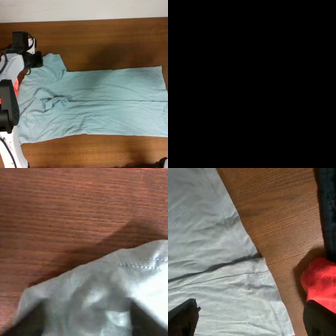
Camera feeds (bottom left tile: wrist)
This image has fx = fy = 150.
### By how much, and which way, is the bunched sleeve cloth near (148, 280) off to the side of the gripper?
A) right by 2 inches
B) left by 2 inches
A)

